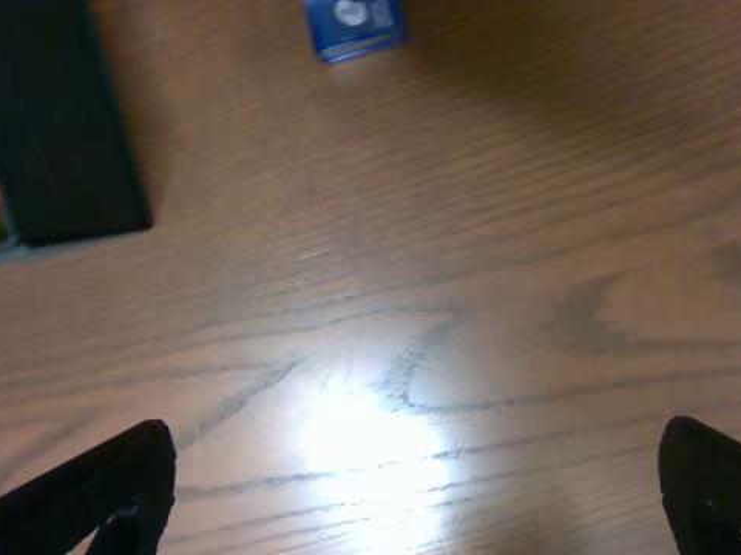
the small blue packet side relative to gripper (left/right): left
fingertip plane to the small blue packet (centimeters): 15
